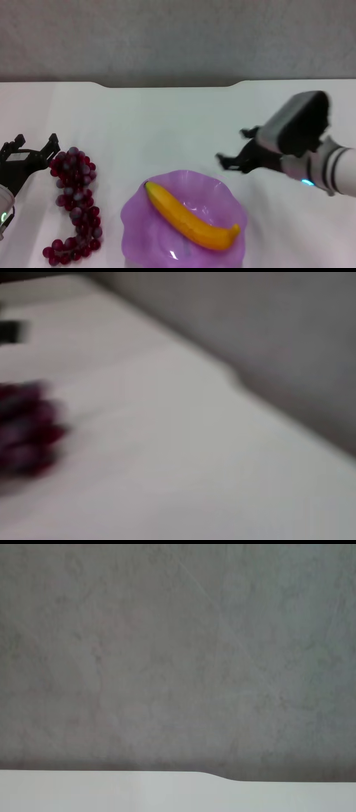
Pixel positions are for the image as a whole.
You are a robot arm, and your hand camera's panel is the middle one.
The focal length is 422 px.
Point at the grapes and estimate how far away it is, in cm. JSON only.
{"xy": [17, 430], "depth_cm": 37.7}
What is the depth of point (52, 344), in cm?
60.1
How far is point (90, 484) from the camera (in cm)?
39.4
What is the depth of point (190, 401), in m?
0.54
